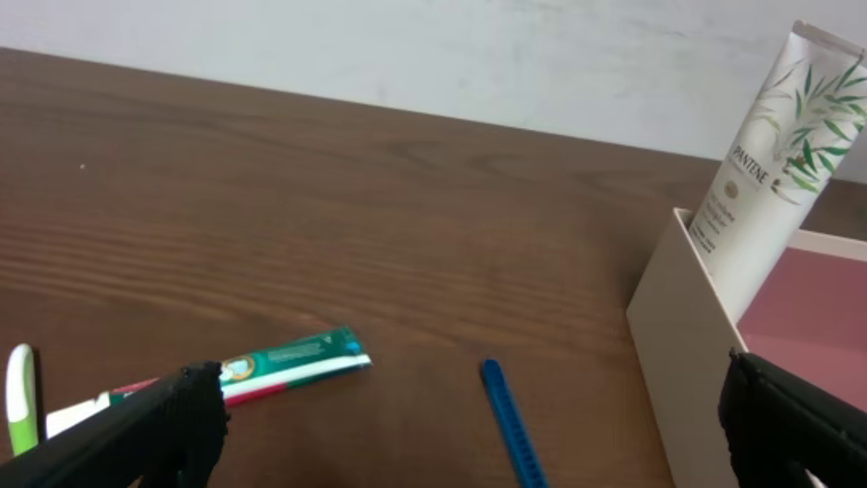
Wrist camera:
range to the tube at (829, 84) from gripper tips: 233 millimeters
